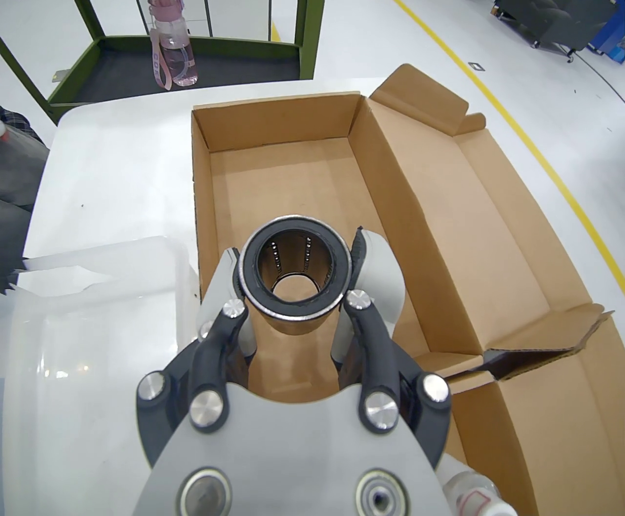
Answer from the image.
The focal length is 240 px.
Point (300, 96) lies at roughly 280 mm from the camera.
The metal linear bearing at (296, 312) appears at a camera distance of 99 mm.
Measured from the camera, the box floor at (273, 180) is 309 mm away.
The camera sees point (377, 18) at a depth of 1820 mm.
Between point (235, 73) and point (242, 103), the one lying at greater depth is point (235, 73).
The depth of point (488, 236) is 271 mm.
